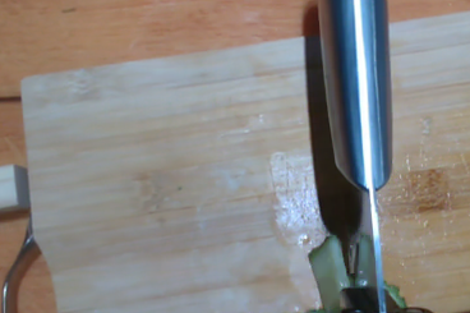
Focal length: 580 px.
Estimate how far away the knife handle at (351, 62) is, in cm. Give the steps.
True size ≈ 2.1 cm
Edges: (323, 64), (388, 61)
Apparent size = √((388 - 323)² + (64 - 61)²) = 65 px
Depth = focal length × true size / apparent size = 580 × 2.1 / 65 = 18.7 cm
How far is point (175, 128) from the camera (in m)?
0.267
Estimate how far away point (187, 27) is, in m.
0.294
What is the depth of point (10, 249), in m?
0.277
